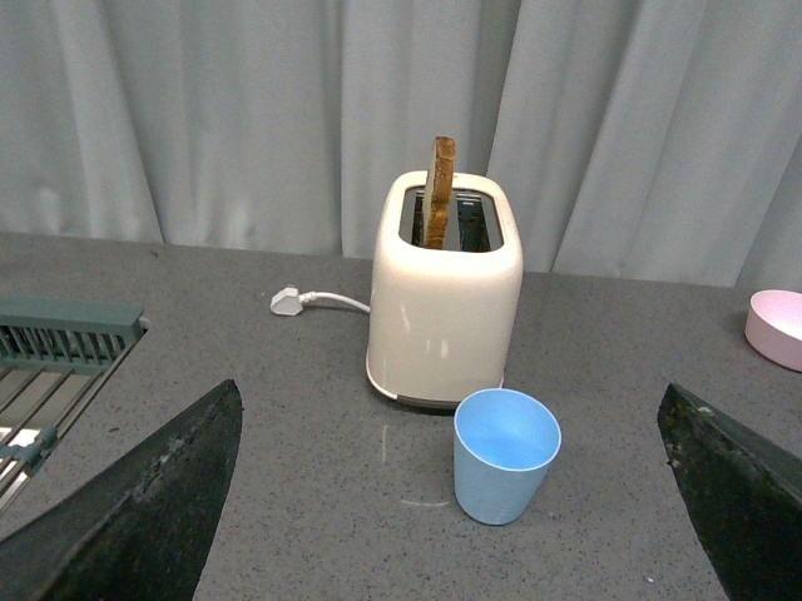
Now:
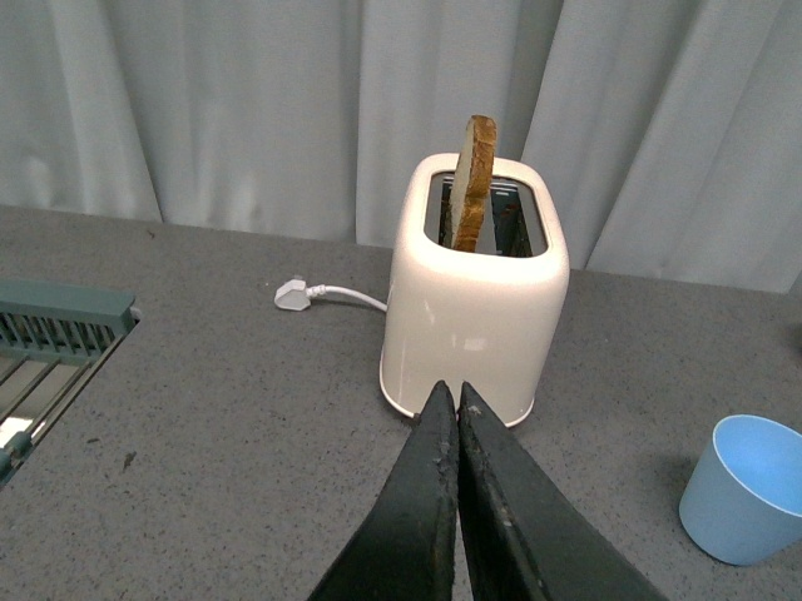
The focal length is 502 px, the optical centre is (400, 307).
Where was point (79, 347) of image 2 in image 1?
[92, 357]
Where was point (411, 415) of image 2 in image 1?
[395, 397]
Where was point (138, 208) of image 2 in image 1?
[141, 231]
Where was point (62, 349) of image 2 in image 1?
[75, 360]
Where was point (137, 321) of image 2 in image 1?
[145, 330]
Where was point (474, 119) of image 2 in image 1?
[437, 140]
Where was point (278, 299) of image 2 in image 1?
[274, 306]
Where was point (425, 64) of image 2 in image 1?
[398, 94]
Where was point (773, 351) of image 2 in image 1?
[718, 336]
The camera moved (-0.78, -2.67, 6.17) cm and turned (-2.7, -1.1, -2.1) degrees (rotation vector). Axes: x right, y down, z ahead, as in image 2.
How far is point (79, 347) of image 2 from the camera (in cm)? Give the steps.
Same point in image 1: (92, 357)
Lens distortion: small
Corrected for the turn = (92, 357) rotated by (2.7, 1.1, 2.1) degrees = (105, 322)
Shift in x = 105 - 79 = 26 px
Pixels from centre = 105 - 400 = -295 px
Depth = (focal length * move right - pixels from centre * move ahead) / shift = (502 * (-0.78) - (-295) * 6.17) / 26 = (-391.56 - (-1820.15)) / 26 = 1428.59 / 26 = 54.9 cm
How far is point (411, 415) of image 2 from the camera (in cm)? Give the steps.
Same point in image 1: (395, 397)
Lens distortion: small
Corrected for the turn = (395, 397) rotated by (2.7, 1.1, 2.1) degrees = (402, 373)
Shift in y = 373 - 415 = -42 px
Pixels from centre = 373 - 307 = 66 px
Depth = (focal length * move down - pixels from centre * move ahead) / shift = (502 * (-2.67) - 66 * 6.17) / (-42) = (-1340.34 - 407.22) / (-42) = -1747.56 / (-42) = 41.6 cm
